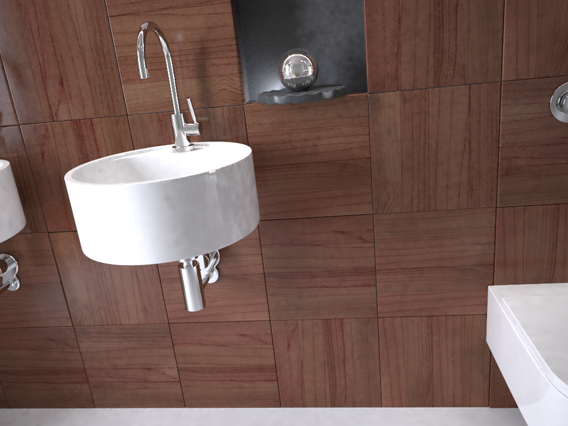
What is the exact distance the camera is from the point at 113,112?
51.6 inches

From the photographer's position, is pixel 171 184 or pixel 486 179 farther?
pixel 486 179

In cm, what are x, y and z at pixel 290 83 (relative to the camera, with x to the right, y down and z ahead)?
(2, -31, 119)

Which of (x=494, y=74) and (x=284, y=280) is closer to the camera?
(x=494, y=74)

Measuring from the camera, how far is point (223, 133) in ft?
4.25

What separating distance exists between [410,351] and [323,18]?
3.18 feet

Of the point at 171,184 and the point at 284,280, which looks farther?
the point at 284,280

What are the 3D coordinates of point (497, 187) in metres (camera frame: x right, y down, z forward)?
(0.55, -0.06, 1.26)

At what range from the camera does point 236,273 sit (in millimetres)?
1426

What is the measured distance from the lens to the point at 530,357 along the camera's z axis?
3.43ft

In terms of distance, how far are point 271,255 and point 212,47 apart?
576 mm

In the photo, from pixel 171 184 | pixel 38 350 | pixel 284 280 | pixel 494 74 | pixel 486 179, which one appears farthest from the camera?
pixel 38 350

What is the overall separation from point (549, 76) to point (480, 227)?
40 cm

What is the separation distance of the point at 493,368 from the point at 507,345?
0.27m

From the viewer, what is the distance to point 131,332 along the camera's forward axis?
1536mm

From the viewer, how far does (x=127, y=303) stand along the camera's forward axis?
1.50 metres

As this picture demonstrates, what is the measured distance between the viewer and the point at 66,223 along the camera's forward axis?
1436 millimetres

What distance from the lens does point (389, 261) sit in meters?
1.36

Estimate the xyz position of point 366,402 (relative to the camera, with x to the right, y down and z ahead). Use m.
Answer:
(0.25, 0.59, 1.52)

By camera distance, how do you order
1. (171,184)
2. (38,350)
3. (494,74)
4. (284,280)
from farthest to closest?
(38,350) > (284,280) > (494,74) > (171,184)

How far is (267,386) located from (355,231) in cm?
59

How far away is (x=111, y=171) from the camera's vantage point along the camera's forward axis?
1238 millimetres

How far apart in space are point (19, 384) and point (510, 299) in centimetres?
156
